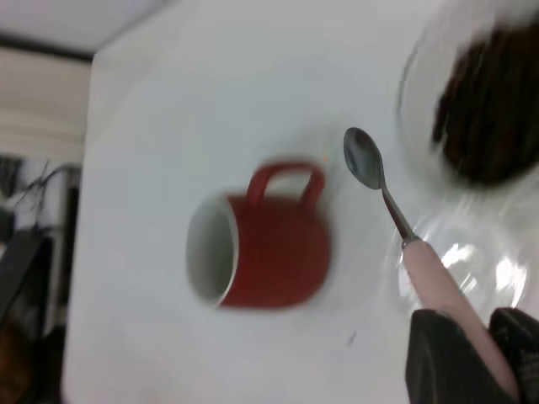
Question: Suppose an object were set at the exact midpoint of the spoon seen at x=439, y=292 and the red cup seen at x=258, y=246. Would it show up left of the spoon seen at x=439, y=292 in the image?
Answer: Yes.

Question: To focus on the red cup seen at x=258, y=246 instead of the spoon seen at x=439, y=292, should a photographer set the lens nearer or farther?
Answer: Farther.

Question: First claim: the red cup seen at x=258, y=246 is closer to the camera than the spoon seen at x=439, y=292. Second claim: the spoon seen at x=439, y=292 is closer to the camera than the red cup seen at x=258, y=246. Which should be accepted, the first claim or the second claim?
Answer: The second claim.

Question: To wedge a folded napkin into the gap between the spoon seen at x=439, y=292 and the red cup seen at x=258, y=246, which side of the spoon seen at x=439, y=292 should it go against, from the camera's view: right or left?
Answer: Left.

